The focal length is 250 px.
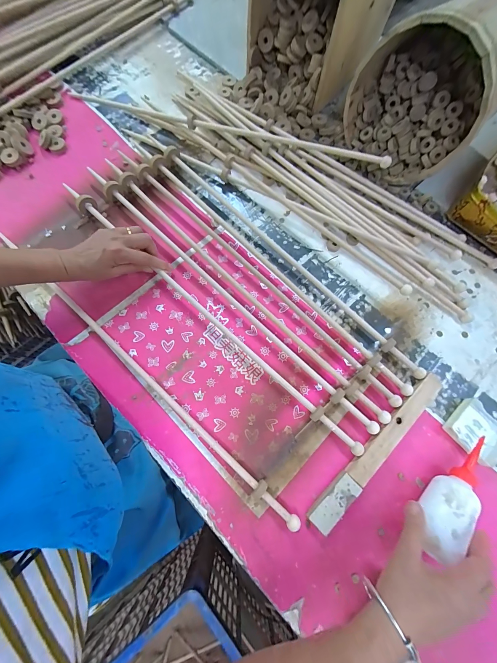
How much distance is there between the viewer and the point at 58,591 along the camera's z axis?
175mm

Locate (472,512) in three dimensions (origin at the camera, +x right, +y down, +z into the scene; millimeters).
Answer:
(283, 229, 319)

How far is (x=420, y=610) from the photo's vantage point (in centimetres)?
24.4

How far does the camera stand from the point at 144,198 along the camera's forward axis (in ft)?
1.642

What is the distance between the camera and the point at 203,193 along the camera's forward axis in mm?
515

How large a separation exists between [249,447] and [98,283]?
1.244ft

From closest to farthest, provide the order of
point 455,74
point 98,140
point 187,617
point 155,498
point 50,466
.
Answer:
point 50,466 → point 155,498 → point 455,74 → point 98,140 → point 187,617

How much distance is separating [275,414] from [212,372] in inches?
4.82

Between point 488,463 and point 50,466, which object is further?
point 488,463

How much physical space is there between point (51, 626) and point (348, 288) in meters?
0.514

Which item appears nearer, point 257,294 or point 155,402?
point 155,402

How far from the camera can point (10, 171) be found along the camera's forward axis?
0.517m

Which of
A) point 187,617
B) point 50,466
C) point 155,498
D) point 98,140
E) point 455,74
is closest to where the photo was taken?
point 50,466

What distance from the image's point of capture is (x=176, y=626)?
80.6cm

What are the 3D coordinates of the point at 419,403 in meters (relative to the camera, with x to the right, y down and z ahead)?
(0.265, 0.111, 0.392)

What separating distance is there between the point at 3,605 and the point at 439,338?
583mm

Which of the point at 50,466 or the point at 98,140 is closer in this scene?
the point at 50,466

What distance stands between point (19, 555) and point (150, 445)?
0.719ft

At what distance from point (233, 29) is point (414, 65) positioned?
623mm

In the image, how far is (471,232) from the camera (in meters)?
0.485

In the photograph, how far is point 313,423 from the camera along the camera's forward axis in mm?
399

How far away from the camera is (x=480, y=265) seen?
1.590ft

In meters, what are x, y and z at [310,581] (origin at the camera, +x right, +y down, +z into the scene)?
(0.083, 0.338, 0.342)
